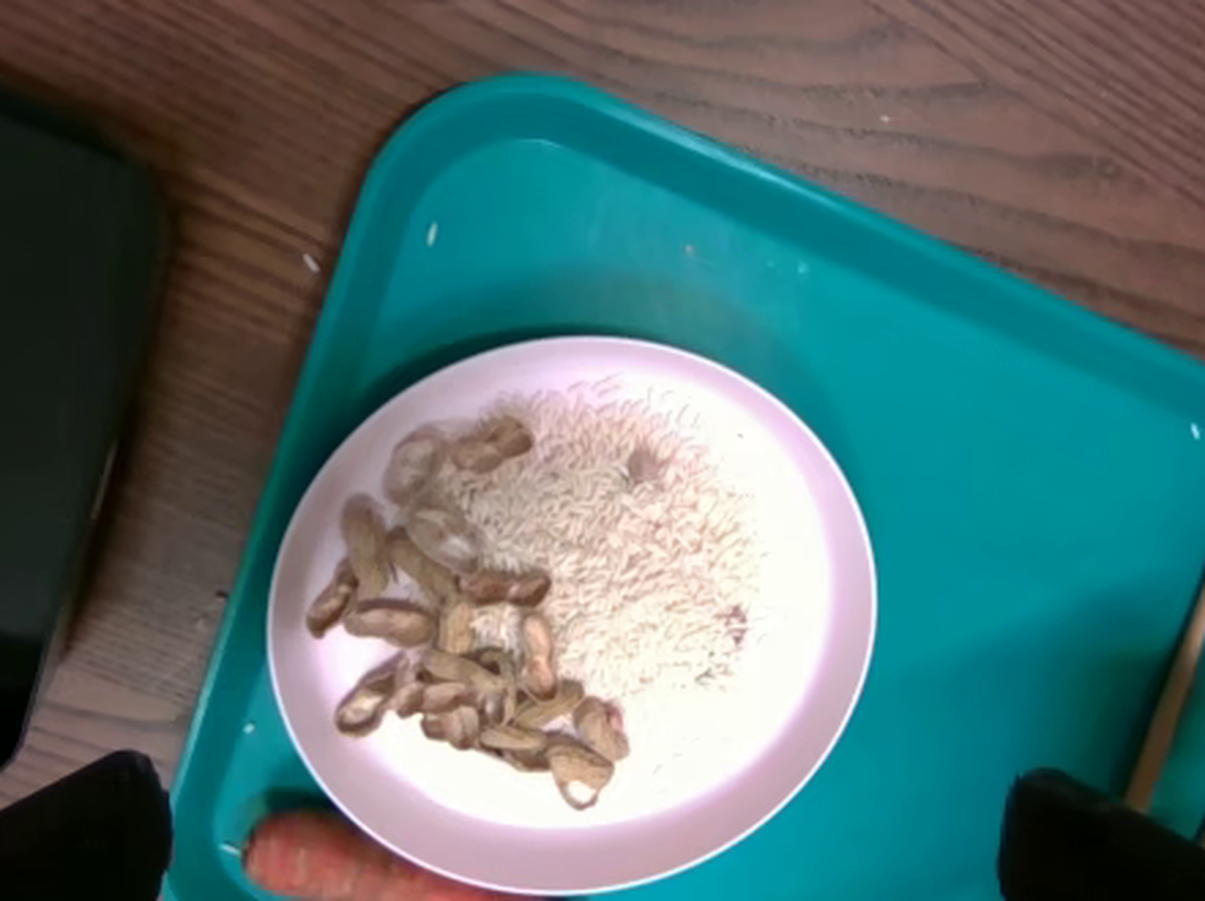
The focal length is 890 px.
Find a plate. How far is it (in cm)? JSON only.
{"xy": [471, 817], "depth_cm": 29.7}
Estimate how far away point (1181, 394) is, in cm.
29.0
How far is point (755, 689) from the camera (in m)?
0.298
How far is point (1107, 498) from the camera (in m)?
0.303
